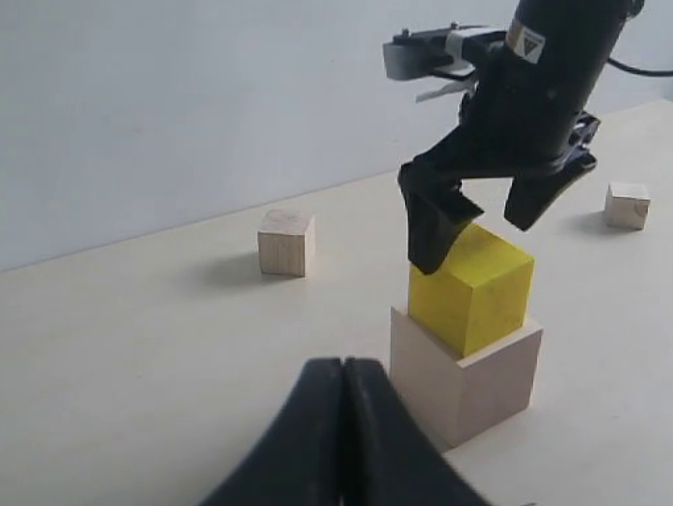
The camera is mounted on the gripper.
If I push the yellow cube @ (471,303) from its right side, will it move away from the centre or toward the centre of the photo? Toward the centre.
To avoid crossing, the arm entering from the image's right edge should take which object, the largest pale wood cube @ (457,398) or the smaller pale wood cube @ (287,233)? The largest pale wood cube.
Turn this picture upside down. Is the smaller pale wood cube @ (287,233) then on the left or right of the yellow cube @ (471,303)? Right.
